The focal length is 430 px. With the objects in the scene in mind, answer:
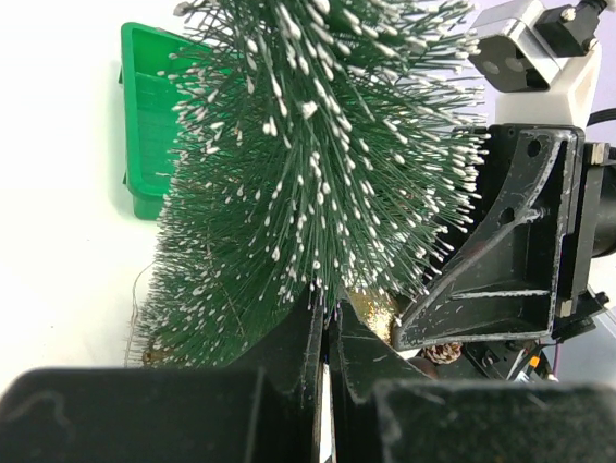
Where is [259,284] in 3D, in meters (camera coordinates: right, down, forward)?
(-0.017, 0.019, 0.150)

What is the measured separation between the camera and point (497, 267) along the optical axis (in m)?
0.21

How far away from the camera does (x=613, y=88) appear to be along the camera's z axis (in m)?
0.66

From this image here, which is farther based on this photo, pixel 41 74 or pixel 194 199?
pixel 41 74

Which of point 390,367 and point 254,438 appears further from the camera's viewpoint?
point 390,367

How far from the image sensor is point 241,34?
10.9 cm

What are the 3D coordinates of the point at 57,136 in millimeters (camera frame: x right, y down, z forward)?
(-253, -95, 435)

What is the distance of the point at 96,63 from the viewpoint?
0.51 metres

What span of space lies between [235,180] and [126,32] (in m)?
0.43

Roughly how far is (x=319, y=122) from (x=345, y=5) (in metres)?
0.03

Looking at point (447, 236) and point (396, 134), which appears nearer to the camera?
point (396, 134)

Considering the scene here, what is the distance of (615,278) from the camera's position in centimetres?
46.2

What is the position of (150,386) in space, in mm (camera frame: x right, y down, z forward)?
(-12, 12, 33)

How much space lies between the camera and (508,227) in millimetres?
192

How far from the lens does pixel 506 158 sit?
22.3cm

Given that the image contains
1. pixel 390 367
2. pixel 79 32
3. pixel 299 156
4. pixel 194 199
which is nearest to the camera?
pixel 390 367

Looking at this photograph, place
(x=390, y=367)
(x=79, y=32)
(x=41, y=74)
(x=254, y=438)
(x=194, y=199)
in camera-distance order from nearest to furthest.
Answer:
(x=254, y=438), (x=390, y=367), (x=194, y=199), (x=41, y=74), (x=79, y=32)

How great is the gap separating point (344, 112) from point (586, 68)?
0.15m

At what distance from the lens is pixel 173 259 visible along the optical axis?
18.1 cm

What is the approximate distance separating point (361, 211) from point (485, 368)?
502mm

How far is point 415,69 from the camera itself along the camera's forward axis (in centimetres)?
11.5

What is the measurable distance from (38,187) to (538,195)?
1.346 ft

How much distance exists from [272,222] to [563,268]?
154 mm
